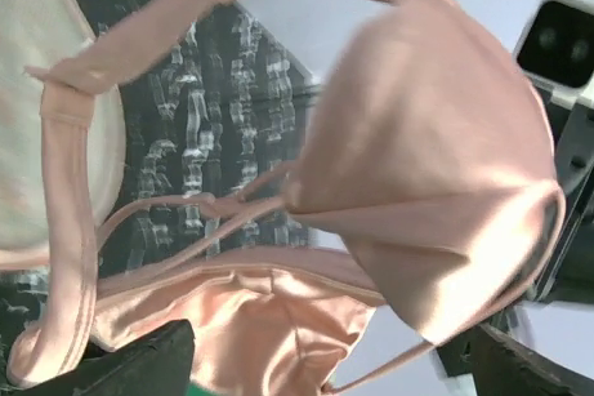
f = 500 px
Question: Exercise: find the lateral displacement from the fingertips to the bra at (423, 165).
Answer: right: 2.7 cm

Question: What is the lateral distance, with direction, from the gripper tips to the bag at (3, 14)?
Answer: left: 20.6 cm

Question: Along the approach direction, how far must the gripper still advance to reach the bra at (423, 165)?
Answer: approximately 3.6 cm

